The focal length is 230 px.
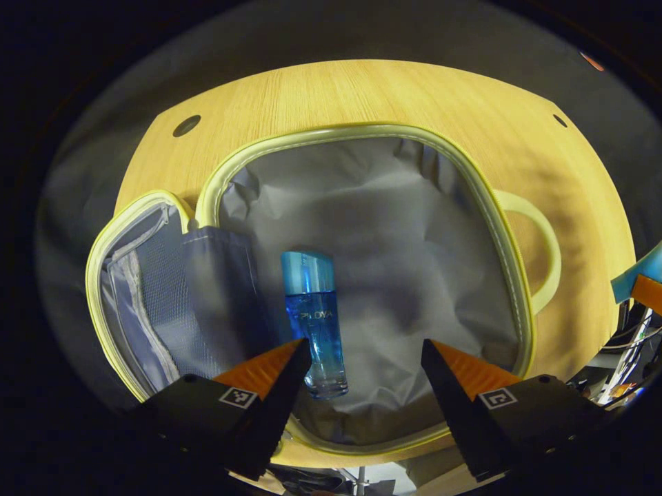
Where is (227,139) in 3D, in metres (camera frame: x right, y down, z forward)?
(-0.149, -0.166, 0.244)

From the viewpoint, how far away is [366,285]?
0.629ft

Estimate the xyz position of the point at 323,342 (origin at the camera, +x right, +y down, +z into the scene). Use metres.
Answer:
(-0.008, 0.081, 0.154)

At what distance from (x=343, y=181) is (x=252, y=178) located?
85 mm

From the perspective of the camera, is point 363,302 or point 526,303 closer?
point 526,303

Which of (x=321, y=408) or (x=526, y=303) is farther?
(x=321, y=408)

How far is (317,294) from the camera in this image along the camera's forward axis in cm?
16.0

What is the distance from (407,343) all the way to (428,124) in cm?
29.6

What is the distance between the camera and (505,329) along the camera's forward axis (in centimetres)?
12.6

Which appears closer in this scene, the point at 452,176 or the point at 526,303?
the point at 526,303

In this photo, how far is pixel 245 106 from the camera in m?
0.256

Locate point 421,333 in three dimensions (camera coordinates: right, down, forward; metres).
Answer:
(0.082, 0.092, 0.179)

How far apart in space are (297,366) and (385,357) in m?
0.097

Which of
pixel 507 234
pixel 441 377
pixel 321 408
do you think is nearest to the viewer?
pixel 441 377

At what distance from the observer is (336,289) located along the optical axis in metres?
0.192

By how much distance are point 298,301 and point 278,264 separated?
0.052 m

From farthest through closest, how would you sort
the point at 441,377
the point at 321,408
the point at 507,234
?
the point at 321,408 → the point at 507,234 → the point at 441,377

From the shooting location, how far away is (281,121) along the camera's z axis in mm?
242

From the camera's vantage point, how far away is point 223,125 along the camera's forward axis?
0.252m

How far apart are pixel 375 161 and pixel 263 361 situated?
7.84 inches

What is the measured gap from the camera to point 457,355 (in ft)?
0.326

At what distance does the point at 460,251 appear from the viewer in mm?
170

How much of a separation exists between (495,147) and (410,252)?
0.734 ft
